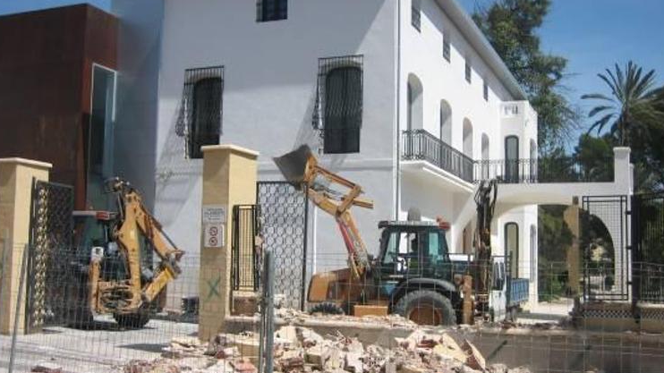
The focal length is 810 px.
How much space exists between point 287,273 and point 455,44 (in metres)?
10.3

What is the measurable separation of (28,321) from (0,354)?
6.10 feet

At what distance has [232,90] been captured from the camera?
71.4 feet

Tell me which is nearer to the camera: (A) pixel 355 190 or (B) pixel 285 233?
(A) pixel 355 190

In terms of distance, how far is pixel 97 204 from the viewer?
23129 mm

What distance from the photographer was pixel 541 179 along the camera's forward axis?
25706mm

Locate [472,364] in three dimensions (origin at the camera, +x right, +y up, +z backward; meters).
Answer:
(1.71, -2.17, -9.89)

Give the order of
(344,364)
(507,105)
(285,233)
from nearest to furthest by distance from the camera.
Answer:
(344,364), (285,233), (507,105)

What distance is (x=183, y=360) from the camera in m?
10.4

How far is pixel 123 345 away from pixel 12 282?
8.63ft

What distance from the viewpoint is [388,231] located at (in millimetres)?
15047

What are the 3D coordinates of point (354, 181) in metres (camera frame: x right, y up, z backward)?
(0.56, 0.13, -20.01)

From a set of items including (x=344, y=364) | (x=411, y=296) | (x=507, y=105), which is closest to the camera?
(x=344, y=364)

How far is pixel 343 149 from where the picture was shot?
2058 centimetres

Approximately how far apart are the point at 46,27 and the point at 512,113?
58.8 ft

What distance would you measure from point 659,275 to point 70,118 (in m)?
17.0

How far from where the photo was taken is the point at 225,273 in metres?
12.2

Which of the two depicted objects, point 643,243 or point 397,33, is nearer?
point 643,243

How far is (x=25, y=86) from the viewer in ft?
76.0

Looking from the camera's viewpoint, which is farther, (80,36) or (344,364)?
(80,36)

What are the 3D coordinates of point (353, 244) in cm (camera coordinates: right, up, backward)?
(41, -108, -1502)

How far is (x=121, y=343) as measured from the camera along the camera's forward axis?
44.4ft

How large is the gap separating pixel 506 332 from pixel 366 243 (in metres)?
9.14
